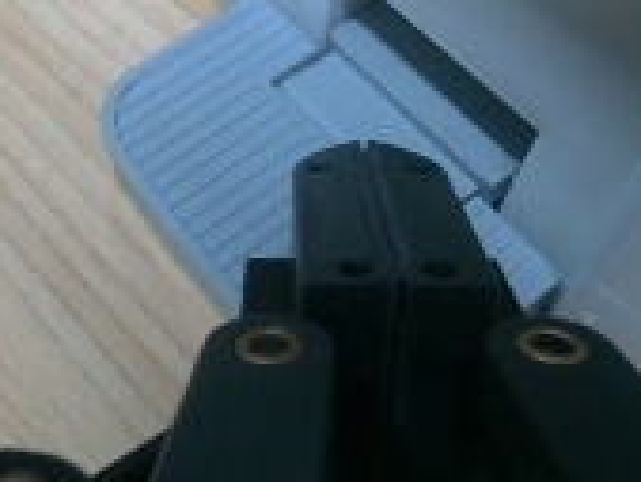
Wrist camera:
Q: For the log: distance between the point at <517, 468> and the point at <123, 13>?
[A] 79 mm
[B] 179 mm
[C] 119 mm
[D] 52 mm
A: C
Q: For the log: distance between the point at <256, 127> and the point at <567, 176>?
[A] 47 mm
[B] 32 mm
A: A
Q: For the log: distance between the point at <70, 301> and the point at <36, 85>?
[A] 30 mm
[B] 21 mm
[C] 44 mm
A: C
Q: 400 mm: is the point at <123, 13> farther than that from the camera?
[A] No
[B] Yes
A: A
